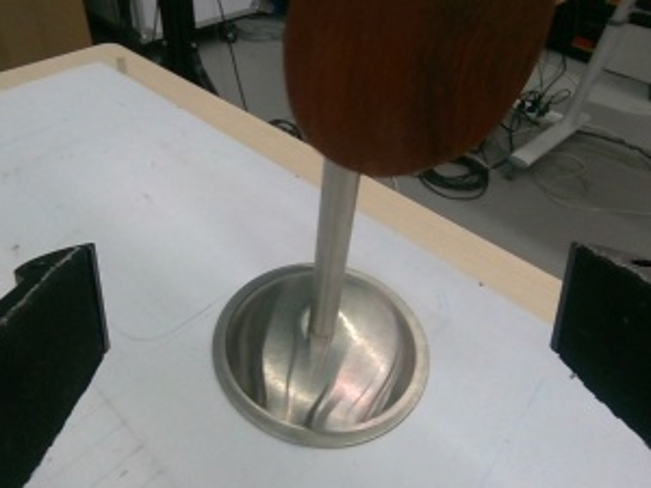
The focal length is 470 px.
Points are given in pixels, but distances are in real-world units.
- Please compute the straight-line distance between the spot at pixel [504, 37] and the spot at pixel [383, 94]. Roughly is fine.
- Around 4 centimetres.
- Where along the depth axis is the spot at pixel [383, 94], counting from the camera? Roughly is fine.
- Around 15 centimetres.
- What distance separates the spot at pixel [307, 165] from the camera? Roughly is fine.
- Around 49 centimetres.
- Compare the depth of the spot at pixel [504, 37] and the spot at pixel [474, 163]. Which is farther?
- The spot at pixel [474, 163].
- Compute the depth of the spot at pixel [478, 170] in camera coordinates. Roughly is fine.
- Around 168 centimetres.
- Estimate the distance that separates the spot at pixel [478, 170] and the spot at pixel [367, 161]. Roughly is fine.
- Around 161 centimetres.
